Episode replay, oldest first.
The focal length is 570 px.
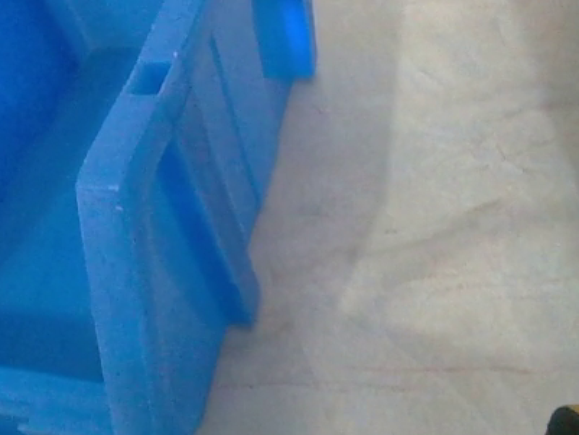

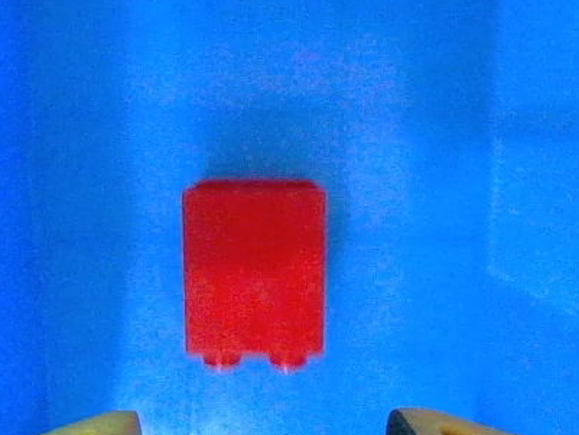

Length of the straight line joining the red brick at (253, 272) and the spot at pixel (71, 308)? Somewhere around 6.1 cm.
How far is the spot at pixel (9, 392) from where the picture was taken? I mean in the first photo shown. It's about 14.7 cm away.
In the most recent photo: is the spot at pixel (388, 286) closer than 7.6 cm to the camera No
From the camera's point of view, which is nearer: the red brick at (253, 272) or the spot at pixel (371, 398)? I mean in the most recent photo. The red brick at (253, 272), it seems.
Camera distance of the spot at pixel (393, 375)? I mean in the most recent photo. It's 16.4 cm away.
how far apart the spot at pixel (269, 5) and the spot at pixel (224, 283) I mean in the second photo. 7.0 cm or so.
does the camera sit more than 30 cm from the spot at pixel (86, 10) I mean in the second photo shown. No
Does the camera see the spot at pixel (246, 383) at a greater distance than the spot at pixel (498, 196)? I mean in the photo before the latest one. No
